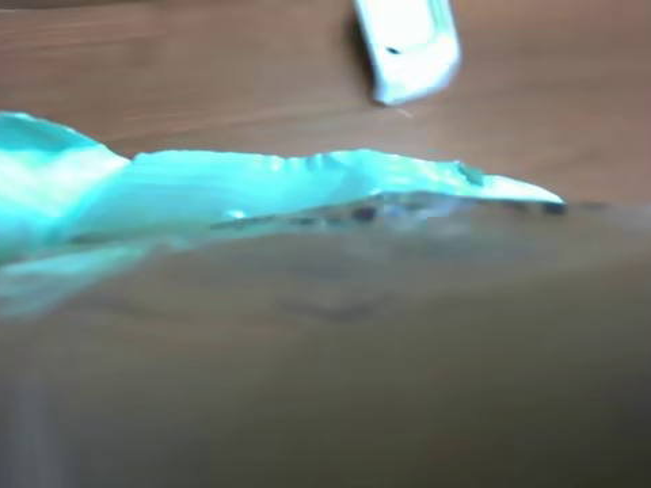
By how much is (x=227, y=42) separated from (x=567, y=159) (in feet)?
1.431

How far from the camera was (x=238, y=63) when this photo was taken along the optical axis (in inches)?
20.57

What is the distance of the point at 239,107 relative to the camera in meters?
0.512

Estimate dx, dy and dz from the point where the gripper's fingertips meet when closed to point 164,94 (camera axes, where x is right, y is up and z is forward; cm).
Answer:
(-18.6, 20.5, 41.4)

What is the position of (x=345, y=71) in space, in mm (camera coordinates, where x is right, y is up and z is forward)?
(24, 208, 530)

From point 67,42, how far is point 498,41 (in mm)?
519

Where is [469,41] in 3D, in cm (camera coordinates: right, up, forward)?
(18.3, 25.7, 54.9)

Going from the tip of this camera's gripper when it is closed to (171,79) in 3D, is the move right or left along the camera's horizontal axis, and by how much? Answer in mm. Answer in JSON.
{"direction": "left", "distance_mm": 180}

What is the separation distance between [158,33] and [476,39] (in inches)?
15.34

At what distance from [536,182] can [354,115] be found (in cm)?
23.3

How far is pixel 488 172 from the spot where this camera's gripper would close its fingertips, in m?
0.480

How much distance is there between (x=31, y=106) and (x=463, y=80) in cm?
50.0

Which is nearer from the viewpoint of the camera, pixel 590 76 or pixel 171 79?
pixel 171 79

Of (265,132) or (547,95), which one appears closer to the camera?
(265,132)

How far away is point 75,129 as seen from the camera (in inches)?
19.49

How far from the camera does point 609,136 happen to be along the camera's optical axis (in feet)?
1.770

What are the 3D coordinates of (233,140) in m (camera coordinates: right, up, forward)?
(-0.104, 0.118, 0.505)

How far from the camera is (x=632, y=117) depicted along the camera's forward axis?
0.547 metres

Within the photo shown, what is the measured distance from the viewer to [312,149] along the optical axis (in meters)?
0.510

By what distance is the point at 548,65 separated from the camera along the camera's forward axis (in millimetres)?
551

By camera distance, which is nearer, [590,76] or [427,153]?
[427,153]

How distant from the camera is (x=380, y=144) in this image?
1.691ft

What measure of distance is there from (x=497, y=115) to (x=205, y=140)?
350mm

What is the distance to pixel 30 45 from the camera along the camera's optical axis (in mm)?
509
